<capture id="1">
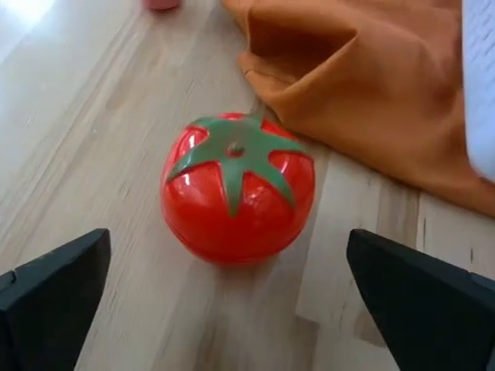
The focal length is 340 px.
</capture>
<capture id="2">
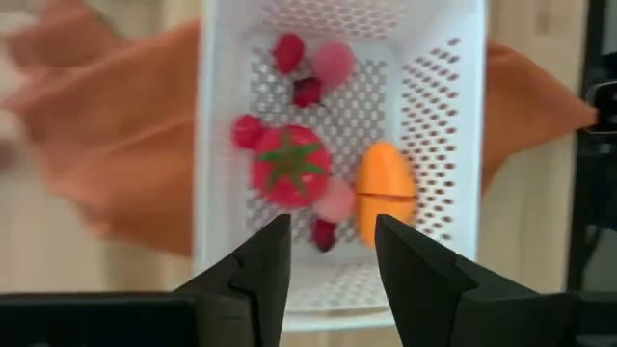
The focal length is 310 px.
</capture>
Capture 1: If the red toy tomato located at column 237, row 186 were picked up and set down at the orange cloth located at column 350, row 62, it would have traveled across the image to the right.
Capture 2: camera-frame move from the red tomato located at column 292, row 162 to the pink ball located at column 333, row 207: 3 centimeters right, 3 centimeters down and 3 centimeters forward
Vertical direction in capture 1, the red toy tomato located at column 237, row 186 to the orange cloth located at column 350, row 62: up.
